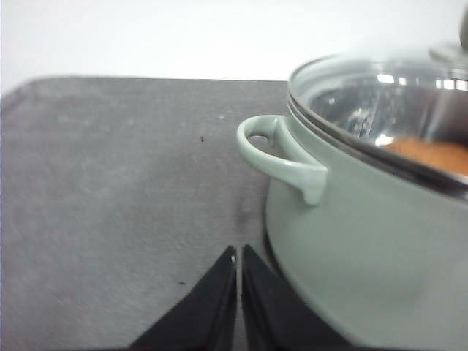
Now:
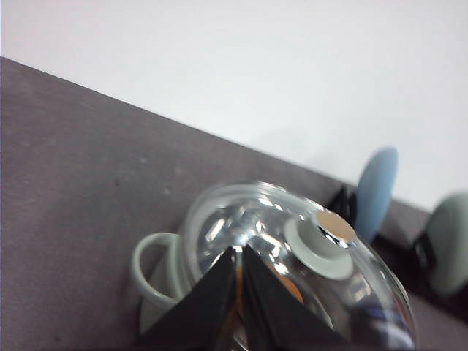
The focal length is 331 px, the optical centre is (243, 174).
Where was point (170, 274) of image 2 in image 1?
[291, 145]
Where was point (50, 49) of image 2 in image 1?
[105, 49]
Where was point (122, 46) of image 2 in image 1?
[167, 18]
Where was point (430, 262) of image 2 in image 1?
out of view
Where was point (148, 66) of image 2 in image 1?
[197, 29]
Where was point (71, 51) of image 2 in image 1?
[123, 43]
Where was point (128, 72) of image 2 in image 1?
[181, 44]
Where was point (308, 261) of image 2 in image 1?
out of view
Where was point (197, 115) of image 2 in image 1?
[262, 66]
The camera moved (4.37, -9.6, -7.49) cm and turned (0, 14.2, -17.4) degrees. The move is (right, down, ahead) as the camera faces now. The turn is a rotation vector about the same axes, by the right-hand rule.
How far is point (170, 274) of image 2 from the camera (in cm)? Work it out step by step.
In image 1: (291, 145)
Lens distortion: small
With the camera's turn undone = (291, 145) rotated by (0, -14.2, 17.4) degrees = (216, 148)
Parallax in y = 148 - 274 = -126 px
Pixels from centre = 148 - 174 = -26 px
Depth = (focal length × move down - pixels from centre × move ahead) / parallax = (331 × (-9.6) - (-26) × (-7.49)) / (-126) = (-3177.6 - 194.74) / (-126) = -3372.34 / (-126) = 26.8 cm
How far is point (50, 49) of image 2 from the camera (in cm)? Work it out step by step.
In image 1: (105, 49)
Lens distortion: small
With the camera's turn undone = (105, 49) rotated by (0, -14.2, 17.4) degrees = (50, -21)
Parallax in y = -21 - 49 = -70 px
Pixels from centre = -21 - 174 = -195 px
Depth = (focal length × move down - pixels from centre × move ahead) / parallax = (331 × (-9.6) - (-195) × (-7.49)) / (-70) = (-3177.6 - 1460.55) / (-70) = -4638.15 / (-70) = 66.3 cm
